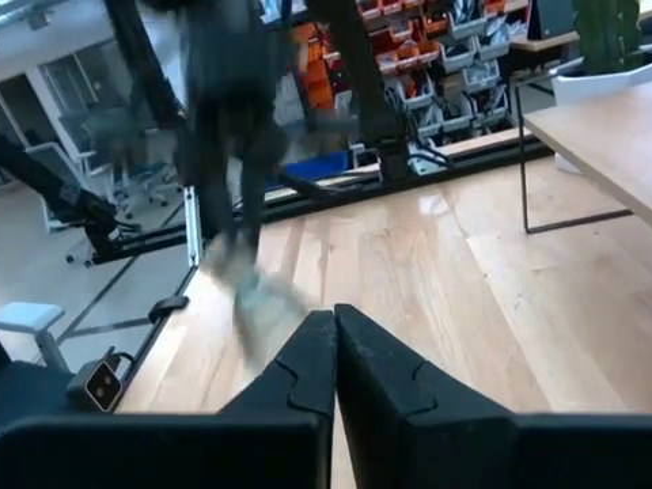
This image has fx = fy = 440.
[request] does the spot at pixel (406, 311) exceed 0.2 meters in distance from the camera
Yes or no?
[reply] yes
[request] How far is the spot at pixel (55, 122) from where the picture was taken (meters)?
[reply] The spot at pixel (55, 122) sits about 4.274 meters away.
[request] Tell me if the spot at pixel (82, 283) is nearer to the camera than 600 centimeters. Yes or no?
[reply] yes
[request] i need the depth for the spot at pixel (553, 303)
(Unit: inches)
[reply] Maybe 17.3 inches.
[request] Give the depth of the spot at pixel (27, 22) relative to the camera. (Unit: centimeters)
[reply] Approximately 399.5 centimeters.
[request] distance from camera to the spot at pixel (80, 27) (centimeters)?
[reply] It's 415.9 centimeters away.
